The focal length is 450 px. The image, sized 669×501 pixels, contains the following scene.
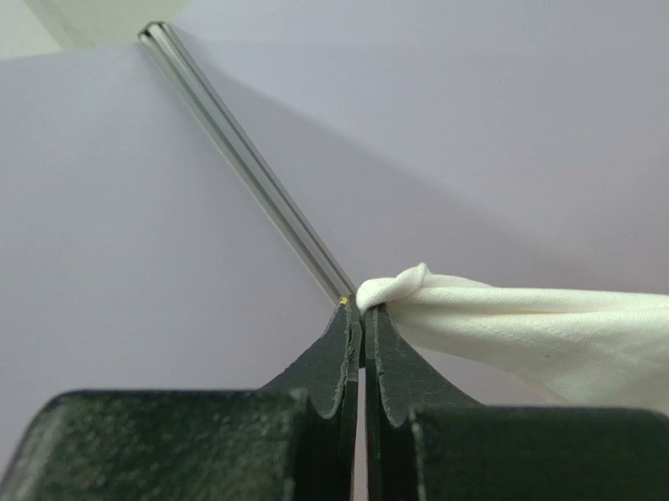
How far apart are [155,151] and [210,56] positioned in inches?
6.16

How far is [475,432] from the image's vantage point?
0.101 feet

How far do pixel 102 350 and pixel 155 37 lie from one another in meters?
0.393

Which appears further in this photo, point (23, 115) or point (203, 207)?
point (203, 207)

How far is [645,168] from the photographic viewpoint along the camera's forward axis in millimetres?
501

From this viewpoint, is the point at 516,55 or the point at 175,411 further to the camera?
the point at 516,55

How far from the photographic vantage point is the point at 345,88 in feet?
1.845

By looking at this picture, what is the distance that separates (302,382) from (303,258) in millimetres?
586

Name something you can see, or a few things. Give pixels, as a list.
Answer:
- white cloth (585, 335)

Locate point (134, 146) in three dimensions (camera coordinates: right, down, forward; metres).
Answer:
(-0.219, -0.115, 0.514)

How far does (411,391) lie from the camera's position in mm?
75

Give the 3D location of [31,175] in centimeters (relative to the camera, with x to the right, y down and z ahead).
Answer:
(-26.7, -6.7, 41.8)

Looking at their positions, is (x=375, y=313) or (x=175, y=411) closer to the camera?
(x=175, y=411)

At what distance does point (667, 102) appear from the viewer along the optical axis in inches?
18.30

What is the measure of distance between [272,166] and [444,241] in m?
0.262

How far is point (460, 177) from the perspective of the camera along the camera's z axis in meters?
0.573

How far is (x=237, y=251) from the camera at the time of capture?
1.886ft

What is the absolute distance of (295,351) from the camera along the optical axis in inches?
23.24
